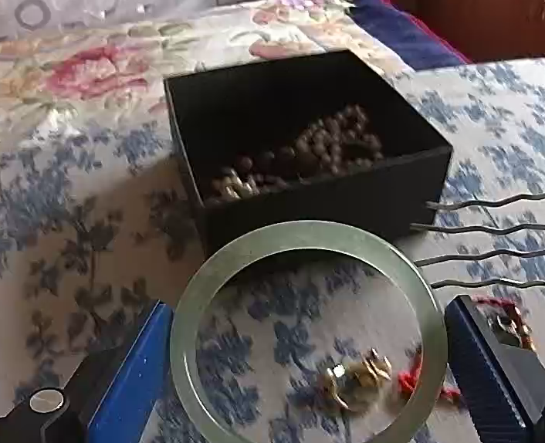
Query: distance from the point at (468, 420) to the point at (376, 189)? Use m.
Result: 0.114 meters
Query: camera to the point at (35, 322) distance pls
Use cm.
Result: 22.1 centimeters
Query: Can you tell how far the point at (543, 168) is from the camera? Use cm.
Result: 29.7 centimeters
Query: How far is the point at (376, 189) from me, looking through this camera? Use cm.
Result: 22.0 centimeters
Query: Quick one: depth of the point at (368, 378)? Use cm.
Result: 19.4 centimeters
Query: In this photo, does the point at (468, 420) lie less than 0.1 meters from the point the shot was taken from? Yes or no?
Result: no
